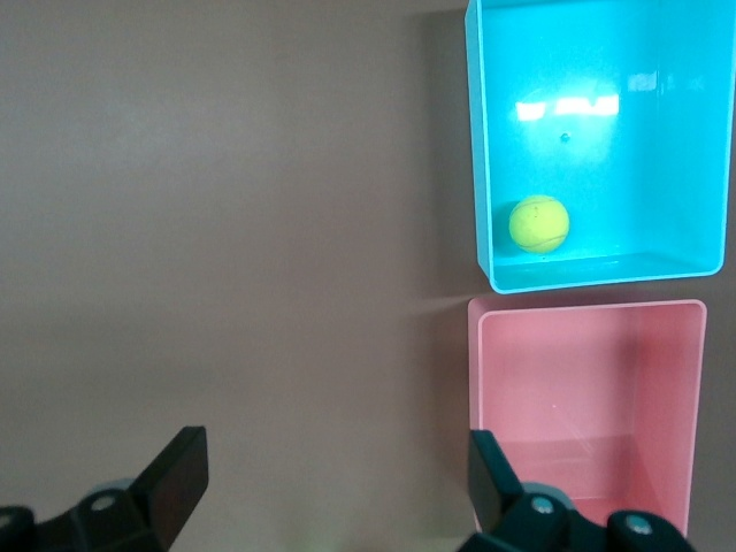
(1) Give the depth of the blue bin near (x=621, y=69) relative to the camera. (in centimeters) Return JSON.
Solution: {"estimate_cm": 50.5}
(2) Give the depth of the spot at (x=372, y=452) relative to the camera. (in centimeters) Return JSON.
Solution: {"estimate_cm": 60.2}
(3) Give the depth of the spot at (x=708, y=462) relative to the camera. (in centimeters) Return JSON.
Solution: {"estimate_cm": 59.6}
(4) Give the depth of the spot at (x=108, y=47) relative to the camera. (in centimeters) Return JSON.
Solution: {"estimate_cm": 50.6}
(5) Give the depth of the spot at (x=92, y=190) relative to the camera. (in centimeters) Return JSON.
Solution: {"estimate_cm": 53.8}
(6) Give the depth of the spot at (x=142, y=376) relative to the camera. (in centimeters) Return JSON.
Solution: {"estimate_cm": 58.5}
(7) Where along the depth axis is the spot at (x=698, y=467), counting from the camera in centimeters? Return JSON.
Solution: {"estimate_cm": 59.8}
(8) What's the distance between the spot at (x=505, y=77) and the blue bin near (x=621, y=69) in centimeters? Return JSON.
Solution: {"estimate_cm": 13.2}
